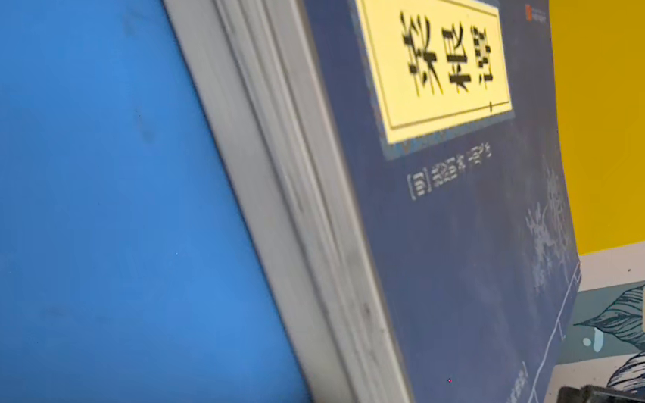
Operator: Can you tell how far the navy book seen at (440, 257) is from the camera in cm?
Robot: 10.4
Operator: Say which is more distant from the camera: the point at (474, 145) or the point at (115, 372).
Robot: point at (474, 145)
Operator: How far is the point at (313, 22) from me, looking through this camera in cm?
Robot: 8.0
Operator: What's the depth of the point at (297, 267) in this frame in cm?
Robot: 9.2
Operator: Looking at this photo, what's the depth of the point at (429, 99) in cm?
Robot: 11.1
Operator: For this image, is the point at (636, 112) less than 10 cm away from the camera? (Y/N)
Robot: N
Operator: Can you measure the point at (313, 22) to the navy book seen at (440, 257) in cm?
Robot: 4.9
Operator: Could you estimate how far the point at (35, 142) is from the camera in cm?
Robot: 7.5
